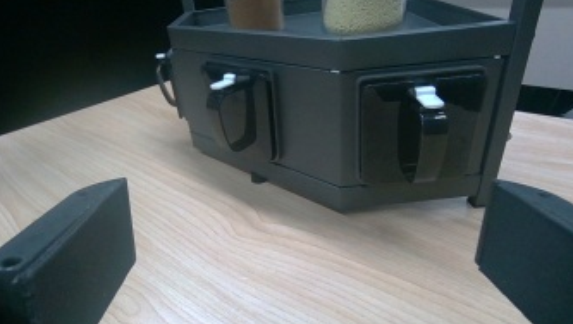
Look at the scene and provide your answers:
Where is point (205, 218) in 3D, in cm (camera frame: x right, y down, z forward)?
(-7.3, 5.0, 33.4)

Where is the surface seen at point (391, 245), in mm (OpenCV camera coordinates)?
(80, 64, 288)

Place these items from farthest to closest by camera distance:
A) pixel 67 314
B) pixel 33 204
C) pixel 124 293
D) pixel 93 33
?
pixel 93 33 → pixel 33 204 → pixel 124 293 → pixel 67 314

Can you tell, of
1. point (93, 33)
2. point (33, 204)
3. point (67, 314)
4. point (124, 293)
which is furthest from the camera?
point (93, 33)

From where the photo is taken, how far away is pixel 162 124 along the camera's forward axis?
21.40 inches

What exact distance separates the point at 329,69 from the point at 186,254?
0.582 ft

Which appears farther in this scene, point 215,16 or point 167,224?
point 215,16

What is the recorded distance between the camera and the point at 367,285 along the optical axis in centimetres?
25.5

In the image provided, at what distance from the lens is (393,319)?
0.229 metres

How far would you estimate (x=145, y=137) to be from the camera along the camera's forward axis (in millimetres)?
503

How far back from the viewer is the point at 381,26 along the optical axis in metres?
0.305

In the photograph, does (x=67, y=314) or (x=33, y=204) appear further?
(x=33, y=204)

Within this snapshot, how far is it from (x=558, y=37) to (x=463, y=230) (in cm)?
140.8

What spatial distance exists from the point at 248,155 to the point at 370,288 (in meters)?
0.179

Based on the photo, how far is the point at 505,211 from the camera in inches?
3.55

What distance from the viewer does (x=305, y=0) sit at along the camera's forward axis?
0.479 m

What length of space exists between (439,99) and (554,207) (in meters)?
0.178

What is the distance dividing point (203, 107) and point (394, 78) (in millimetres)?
208

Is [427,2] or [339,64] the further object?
[427,2]

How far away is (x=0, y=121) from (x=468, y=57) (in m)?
0.822

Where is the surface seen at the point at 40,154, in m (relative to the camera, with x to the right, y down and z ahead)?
(-0.327, -0.010, 0.479)

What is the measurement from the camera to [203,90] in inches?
14.81

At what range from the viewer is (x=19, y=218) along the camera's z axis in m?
0.355
